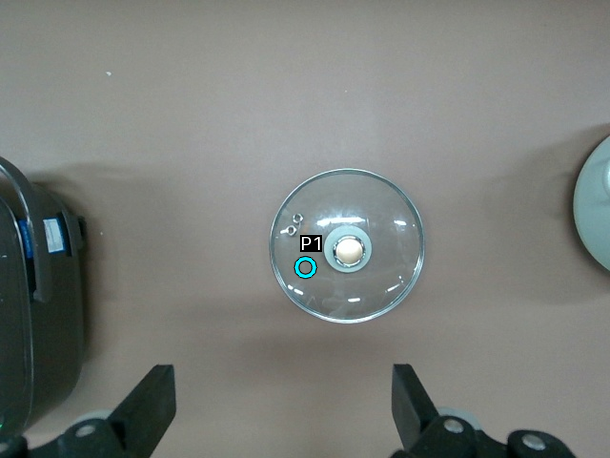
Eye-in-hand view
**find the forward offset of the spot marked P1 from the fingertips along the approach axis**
Approx. 41.2 cm.

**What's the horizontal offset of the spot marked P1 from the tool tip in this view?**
Right 0.6 cm.

